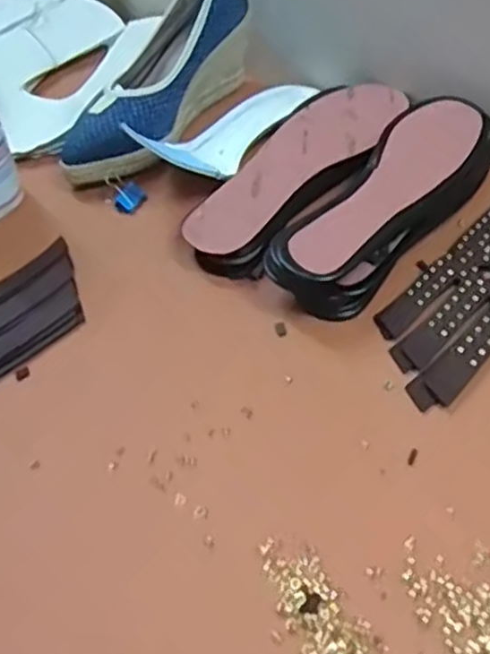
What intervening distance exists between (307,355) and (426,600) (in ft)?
0.520

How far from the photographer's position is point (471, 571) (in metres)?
0.374

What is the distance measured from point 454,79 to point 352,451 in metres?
0.351

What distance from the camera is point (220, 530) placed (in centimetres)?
40.0

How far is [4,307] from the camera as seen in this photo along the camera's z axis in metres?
0.508

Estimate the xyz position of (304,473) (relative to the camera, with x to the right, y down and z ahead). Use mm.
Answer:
(33, 80, 415)

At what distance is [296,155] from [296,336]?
0.163 m

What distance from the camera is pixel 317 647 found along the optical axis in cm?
35.9

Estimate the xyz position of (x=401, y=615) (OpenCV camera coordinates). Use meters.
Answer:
(0.075, 0.135, 0.366)

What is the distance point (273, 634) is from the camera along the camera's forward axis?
0.365 meters

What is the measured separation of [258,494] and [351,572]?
2.47 inches

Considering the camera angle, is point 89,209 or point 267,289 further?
point 89,209

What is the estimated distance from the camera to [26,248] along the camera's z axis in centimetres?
54.7

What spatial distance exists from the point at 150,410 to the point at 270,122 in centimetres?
28.9

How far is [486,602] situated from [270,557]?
4.17 inches

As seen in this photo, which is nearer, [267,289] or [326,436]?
[326,436]

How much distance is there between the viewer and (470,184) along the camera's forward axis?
0.525 meters

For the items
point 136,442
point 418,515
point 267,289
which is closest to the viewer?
point 418,515

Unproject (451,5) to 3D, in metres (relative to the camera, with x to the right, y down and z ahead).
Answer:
(0.174, -0.269, 0.569)

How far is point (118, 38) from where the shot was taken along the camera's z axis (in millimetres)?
724

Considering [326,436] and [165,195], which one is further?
[165,195]

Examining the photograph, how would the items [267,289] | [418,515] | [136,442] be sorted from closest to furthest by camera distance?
1. [418,515]
2. [136,442]
3. [267,289]

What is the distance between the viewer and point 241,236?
51.3 cm
